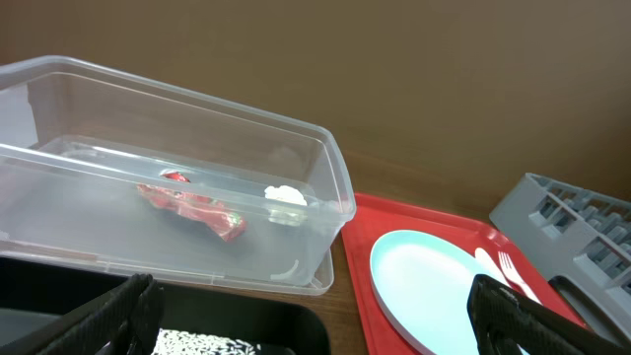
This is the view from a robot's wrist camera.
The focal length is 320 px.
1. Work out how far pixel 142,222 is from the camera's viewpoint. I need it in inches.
9.4
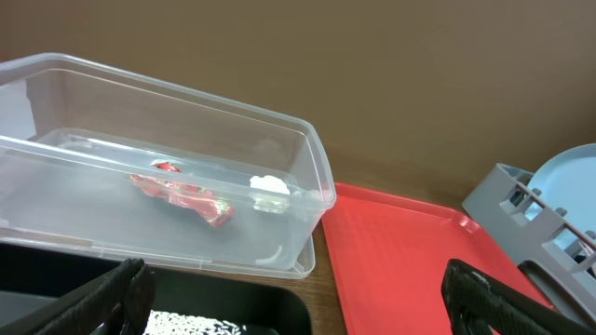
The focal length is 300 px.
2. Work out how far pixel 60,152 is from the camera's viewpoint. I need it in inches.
7.9
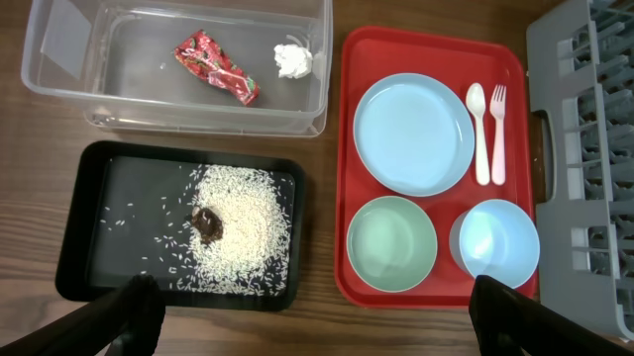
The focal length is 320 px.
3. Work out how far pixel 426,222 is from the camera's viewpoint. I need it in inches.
16.5
